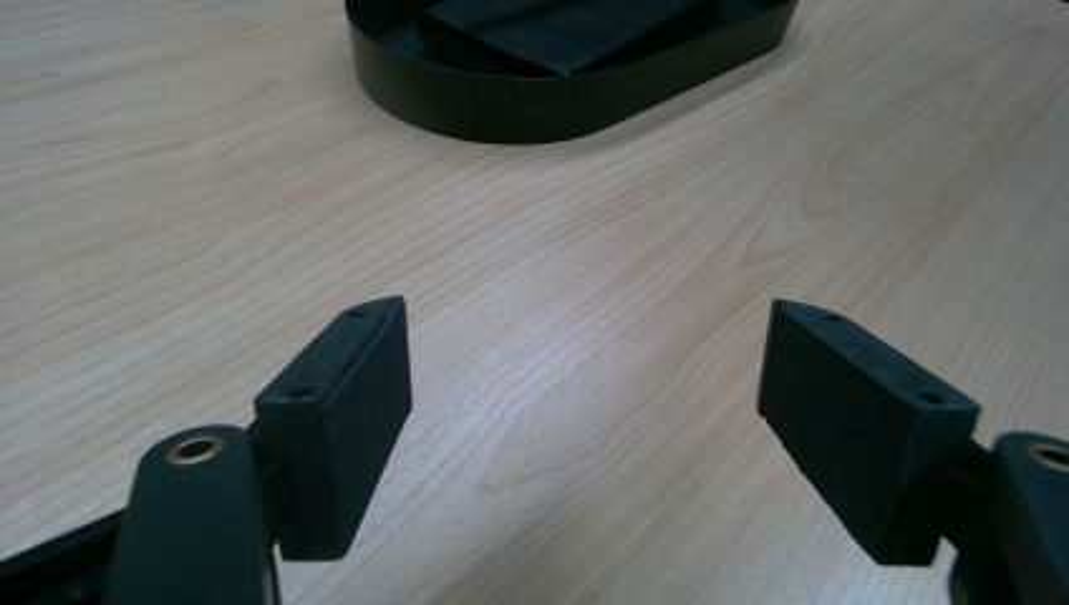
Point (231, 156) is 0mm above the table.
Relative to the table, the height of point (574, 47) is 22mm.
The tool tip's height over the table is 48mm.
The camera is 138mm above the table.
